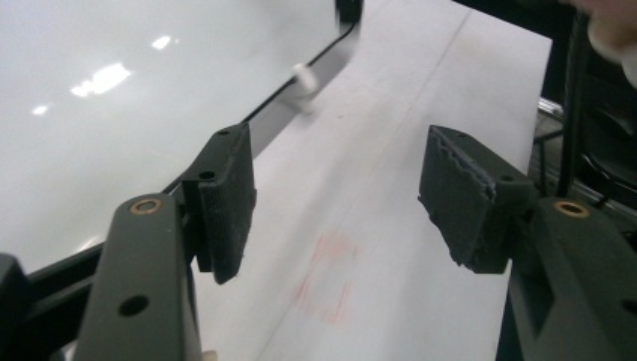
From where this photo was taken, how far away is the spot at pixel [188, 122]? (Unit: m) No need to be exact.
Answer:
0.18 m, roughly.
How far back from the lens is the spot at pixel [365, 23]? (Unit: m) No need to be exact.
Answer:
It's roughly 0.36 m from the lens.
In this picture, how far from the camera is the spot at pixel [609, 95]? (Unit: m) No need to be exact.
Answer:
The depth is 0.77 m.
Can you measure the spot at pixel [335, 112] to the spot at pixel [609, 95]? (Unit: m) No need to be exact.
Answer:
Estimated: 0.86 m.
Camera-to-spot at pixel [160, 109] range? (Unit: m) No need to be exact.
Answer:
Estimated at 0.17 m.
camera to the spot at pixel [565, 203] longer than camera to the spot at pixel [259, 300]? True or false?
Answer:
false
